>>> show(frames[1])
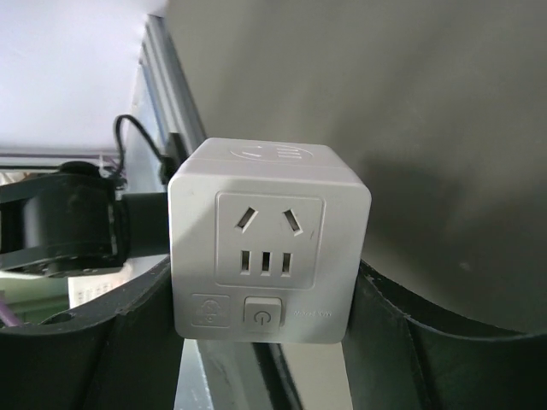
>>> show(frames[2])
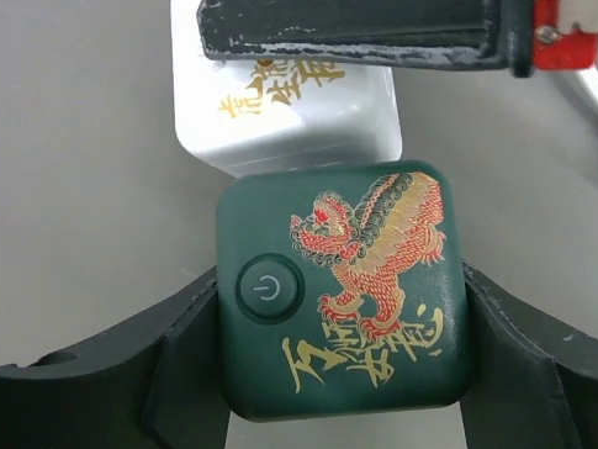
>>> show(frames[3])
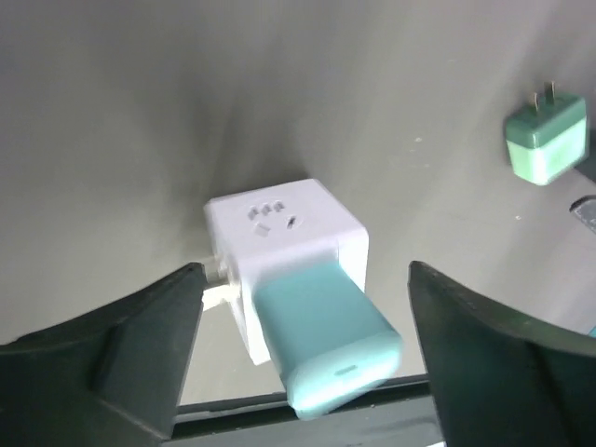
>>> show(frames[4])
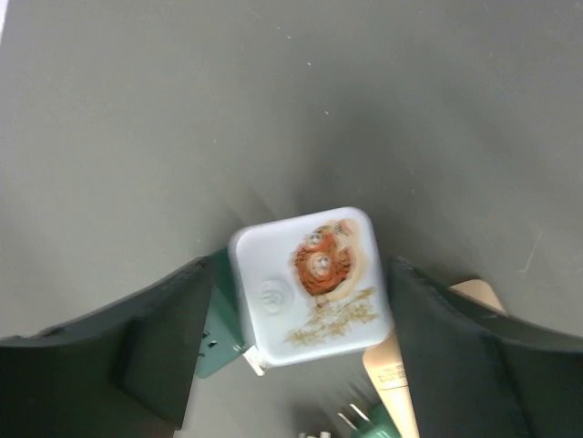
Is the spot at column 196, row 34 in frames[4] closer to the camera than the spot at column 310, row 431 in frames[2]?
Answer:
no
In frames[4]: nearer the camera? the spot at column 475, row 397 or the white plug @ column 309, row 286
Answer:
spot at column 475, row 397
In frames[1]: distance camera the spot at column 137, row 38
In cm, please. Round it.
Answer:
49
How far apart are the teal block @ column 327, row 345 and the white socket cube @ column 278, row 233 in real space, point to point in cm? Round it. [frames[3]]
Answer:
5
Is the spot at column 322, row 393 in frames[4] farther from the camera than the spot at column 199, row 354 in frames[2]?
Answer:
yes
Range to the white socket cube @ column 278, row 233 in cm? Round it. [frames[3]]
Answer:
15
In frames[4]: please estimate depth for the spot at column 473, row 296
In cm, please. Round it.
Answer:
17
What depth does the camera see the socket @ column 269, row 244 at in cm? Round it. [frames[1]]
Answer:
10
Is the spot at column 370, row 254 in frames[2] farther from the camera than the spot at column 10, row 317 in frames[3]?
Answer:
no
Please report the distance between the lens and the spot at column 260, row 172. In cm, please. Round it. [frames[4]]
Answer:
23
